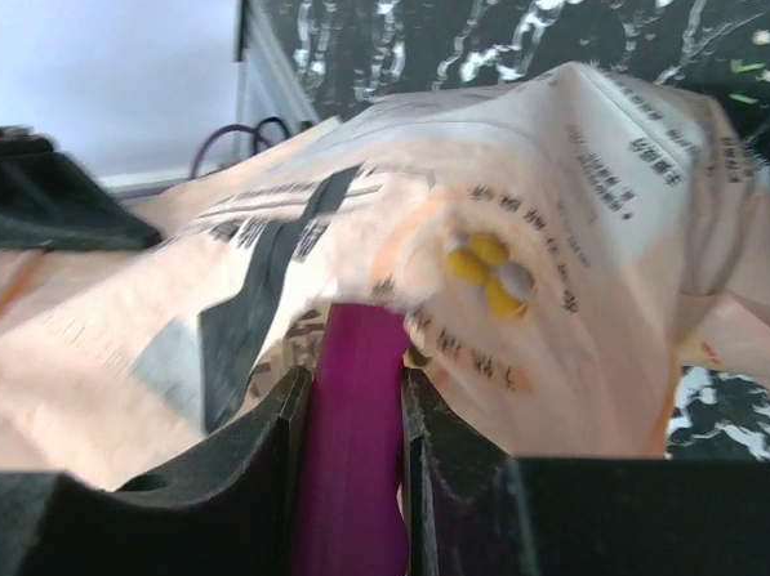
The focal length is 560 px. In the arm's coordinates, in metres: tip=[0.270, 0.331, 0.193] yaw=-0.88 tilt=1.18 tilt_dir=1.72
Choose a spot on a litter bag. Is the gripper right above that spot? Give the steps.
Litter bag: at (546, 210)
Where the gripper would land: (355, 378)
Offset right in the picture: about 0.020 m
Offset up in the picture: about 0.045 m
Picture right, in the arm's axes = (cos(yaw), sin(yaw)) = (cos(-0.88), sin(-0.88)) = (0.637, -0.771)
Picture up, in the arm's axes = (-sin(yaw), cos(yaw)) = (0.771, 0.637)
Move = offset right * picture right + offset up * picture up = 0.020 * (0.637, -0.771) + 0.045 * (0.771, 0.637) = (0.047, 0.013) m
Goal = tip + move = (0.270, 0.331) + (0.047, 0.013) = (0.317, 0.344) m
Length of the move = sqrt(0.047^2 + 0.013^2) = 0.049 m
Lined up (within 0.02 m)? 0.049 >= 0.02, so no
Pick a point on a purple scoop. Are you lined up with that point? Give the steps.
Purple scoop: at (348, 544)
Where the gripper would land: (355, 378)
Offset right in the picture: about 0.049 m
Offset up in the picture: about -0.005 m
Picture right, in the arm's axes = (cos(yaw), sin(yaw)) = (cos(-0.88), sin(-0.88)) = (0.637, -0.771)
Picture up, in the arm's axes = (-sin(yaw), cos(yaw)) = (0.771, 0.637)
Move = offset right * picture right + offset up * picture up = 0.049 * (0.637, -0.771) + (-0.005) * (0.771, 0.637) = (0.027, -0.041) m
Goal = tip + move = (0.270, 0.331) + (0.027, -0.041) = (0.297, 0.290) m
Length of the move = sqrt(0.027^2 + (-0.041)^2) = 0.049 m
Lined up (within 0.02 m)? 0.049 >= 0.02, so no
